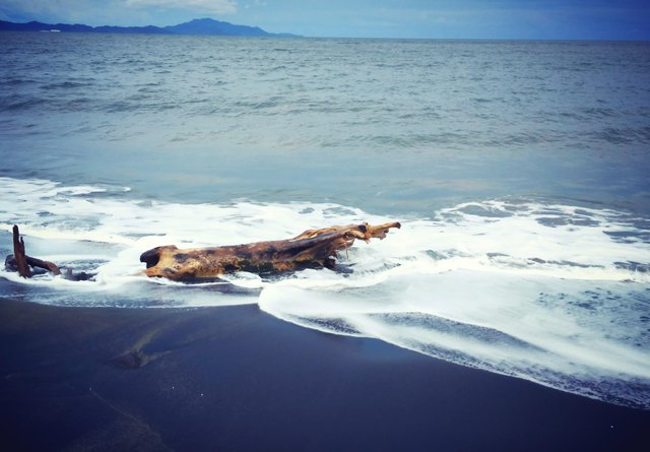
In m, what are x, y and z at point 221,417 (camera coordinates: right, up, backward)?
(-0.54, -1.00, -2.44)

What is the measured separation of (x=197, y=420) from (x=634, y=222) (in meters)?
6.78

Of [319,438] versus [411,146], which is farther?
[411,146]

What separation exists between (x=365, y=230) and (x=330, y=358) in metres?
1.78

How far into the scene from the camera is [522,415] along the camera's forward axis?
252cm

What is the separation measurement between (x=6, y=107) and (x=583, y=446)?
22.0m

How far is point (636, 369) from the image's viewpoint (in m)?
2.98

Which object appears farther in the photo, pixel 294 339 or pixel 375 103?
pixel 375 103

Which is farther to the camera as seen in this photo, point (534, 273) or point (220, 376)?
point (534, 273)

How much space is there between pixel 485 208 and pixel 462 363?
15.9 ft

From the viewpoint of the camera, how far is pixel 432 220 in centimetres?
674

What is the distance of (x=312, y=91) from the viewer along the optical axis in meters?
22.9

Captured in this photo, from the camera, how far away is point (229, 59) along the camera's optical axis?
1863 inches

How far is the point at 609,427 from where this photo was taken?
244cm

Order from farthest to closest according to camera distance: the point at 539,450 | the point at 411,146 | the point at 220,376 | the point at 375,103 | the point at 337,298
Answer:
the point at 375,103 → the point at 411,146 → the point at 337,298 → the point at 220,376 → the point at 539,450

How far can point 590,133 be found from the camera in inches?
581

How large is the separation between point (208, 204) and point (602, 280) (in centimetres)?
543

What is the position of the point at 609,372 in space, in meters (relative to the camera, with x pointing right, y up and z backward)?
(1.80, -0.92, -2.95)

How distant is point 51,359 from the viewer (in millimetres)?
2938

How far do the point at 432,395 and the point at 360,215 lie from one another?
460 cm

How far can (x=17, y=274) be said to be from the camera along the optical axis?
4.28 m

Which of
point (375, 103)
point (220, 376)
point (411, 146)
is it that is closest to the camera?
point (220, 376)

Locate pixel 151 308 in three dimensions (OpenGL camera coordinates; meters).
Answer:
(-1.37, -0.65, -3.69)
